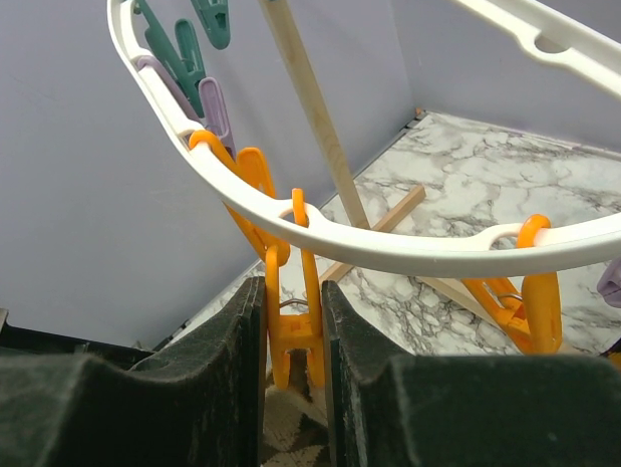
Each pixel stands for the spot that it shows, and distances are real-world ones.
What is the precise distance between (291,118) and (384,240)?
622mm

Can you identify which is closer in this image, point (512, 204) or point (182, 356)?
point (182, 356)

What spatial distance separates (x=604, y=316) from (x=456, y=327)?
163 mm

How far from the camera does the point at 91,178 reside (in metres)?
0.546

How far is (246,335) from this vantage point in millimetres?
99

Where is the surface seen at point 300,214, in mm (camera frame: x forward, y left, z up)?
(124, 3, 6)

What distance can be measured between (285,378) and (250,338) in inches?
2.07

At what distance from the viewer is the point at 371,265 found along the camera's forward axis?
0.115 metres

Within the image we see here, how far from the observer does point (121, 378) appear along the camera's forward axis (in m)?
0.039

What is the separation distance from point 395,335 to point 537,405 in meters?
0.526

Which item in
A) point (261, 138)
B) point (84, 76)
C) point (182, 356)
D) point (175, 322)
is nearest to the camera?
point (182, 356)

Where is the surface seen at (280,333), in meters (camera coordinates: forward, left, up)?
(0.140, 0.011, -0.036)

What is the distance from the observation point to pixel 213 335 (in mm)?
91

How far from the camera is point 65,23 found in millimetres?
461

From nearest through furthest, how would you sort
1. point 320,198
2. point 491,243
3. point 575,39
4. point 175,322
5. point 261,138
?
point 491,243 < point 575,39 < point 261,138 < point 175,322 < point 320,198

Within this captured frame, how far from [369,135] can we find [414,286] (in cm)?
37.9

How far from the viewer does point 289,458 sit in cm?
19.4

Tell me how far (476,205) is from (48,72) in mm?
615

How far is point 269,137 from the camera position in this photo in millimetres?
686

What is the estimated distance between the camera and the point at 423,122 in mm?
808

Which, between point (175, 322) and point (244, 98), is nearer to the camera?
point (244, 98)

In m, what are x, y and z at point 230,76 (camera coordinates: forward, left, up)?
(0.602, 0.123, 0.239)

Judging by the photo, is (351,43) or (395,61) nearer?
(351,43)
